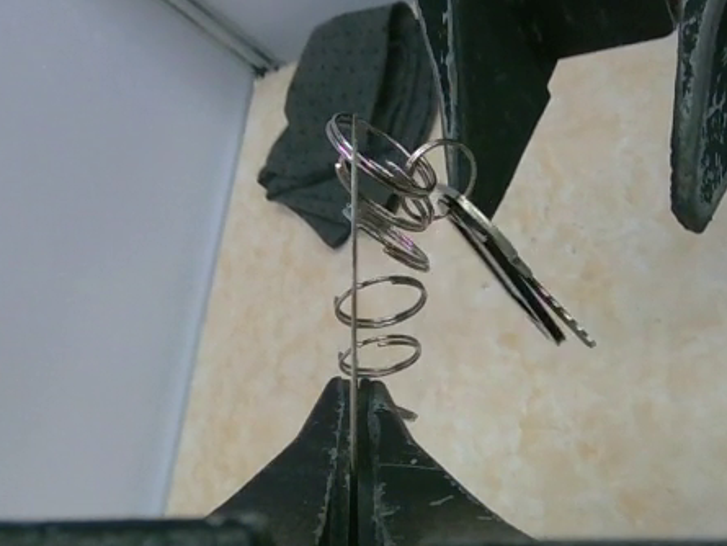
is the surface at (221, 286) nearer to camera compared to the surface at (5, 179)

no

What's the z-distance of the surface at (606, 384) from the camera? Tell me briefly.

It's roughly 19.9 in from the lens.

Along the viewing direction, how far away is the surface at (84, 317)? Tell me briefly.

31.1 in.

I'm checking: the surface at (309, 303) further than 60 in from the camera?

no

Measured from the camera, is the surface at (495, 170) farther than the surface at (53, 265)?

no

how far is the surface at (309, 303) from the surface at (606, 384) in real life
Tell me briefly.

Best guess: 13.5 in.

Measure how far the surface at (5, 179) and the surface at (84, 317) are from each other. Tell me briefly.

Straight line: 6.7 in.

